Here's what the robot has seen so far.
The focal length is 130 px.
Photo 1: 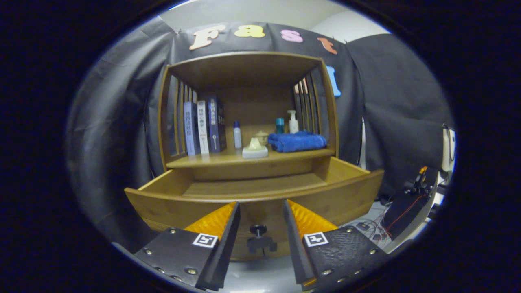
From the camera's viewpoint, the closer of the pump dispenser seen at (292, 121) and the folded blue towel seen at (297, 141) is the folded blue towel.
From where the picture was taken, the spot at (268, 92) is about 669 mm away.
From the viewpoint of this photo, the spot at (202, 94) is 615 mm away.
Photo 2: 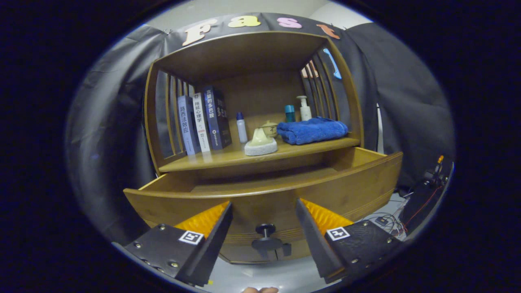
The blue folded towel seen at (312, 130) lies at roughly 312 mm from the camera.
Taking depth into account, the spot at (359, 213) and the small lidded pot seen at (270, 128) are 426 mm apart.
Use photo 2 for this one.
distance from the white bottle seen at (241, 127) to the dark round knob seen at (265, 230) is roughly 444 mm
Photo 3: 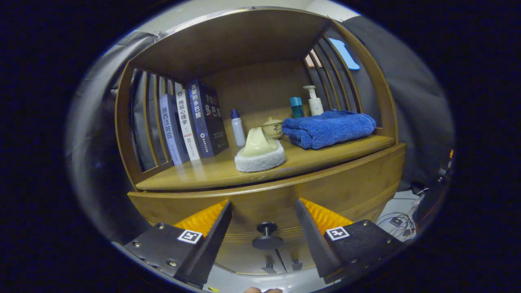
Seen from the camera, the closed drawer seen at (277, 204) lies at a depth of 141 mm.
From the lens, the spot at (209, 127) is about 353 mm away.
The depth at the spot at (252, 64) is 439 mm.
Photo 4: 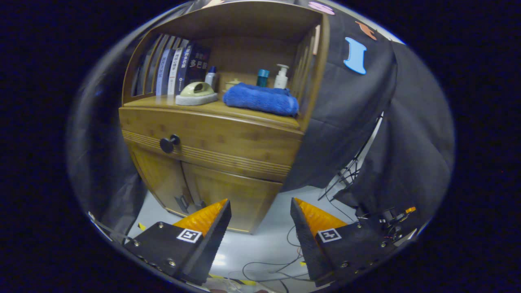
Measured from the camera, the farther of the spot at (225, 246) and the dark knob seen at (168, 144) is the spot at (225, 246).
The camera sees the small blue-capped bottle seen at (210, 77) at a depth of 412 mm.
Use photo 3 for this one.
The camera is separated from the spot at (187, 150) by 353 mm.
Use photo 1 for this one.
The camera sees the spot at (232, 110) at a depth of 660 mm.
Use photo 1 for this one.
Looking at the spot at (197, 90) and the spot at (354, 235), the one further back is the spot at (197, 90).
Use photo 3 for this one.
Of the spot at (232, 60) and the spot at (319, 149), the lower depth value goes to the spot at (319, 149).
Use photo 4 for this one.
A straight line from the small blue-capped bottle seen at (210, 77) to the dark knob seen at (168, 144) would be 359 mm long.
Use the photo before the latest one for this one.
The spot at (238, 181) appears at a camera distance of 166 mm.
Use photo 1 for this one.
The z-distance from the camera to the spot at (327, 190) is 181 mm.
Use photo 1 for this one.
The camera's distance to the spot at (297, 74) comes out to 490 mm.
